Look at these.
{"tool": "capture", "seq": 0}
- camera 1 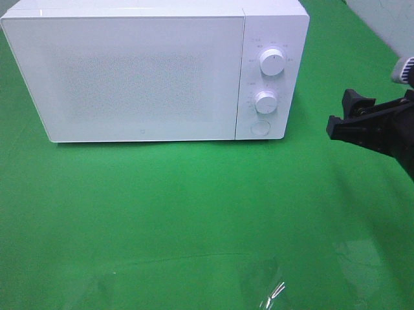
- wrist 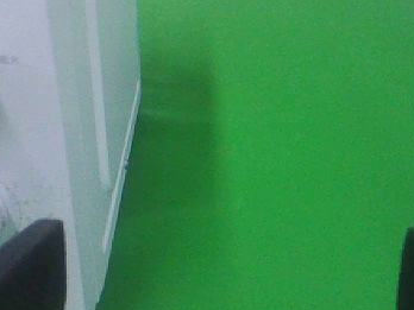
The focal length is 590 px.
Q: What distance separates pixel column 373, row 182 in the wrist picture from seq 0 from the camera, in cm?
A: 47.3 cm.
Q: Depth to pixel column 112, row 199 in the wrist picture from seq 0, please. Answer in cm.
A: 39.9 cm.
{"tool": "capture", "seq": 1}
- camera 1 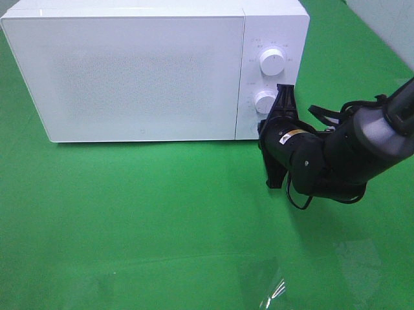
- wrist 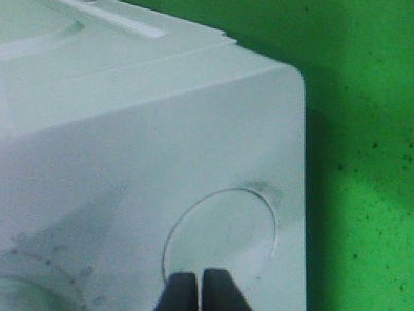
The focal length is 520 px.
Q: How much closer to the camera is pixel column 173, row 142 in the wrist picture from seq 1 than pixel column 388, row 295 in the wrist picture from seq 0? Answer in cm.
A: 25.8 cm.
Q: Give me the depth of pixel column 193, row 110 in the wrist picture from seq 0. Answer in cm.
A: 56.3 cm.
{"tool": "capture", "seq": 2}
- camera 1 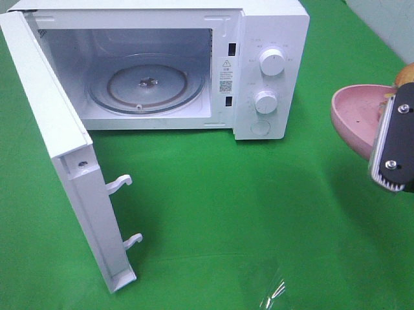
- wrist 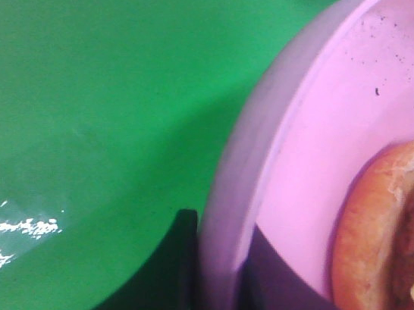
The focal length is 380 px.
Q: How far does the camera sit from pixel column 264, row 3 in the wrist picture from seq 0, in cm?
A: 82.2 cm.
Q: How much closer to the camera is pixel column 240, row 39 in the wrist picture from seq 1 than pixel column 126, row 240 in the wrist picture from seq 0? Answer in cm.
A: 22.5 cm.
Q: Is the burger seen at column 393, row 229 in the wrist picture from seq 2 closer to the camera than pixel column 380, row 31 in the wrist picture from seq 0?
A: Yes.
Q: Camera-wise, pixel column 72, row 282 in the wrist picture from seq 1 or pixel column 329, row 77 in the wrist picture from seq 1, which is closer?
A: Pixel column 72, row 282 in the wrist picture from seq 1.
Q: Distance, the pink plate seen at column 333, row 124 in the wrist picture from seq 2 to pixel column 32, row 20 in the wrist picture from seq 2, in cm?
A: 18.8 cm.
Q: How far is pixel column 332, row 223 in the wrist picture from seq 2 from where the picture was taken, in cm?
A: 16.1 cm.
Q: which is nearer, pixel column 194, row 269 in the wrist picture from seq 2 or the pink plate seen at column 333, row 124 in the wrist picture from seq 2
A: Pixel column 194, row 269 in the wrist picture from seq 2.
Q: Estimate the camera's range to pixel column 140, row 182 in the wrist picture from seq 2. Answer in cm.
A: 27.6 cm.
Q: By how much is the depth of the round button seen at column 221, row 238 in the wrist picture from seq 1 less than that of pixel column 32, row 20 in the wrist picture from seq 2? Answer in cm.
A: 9.5 cm.
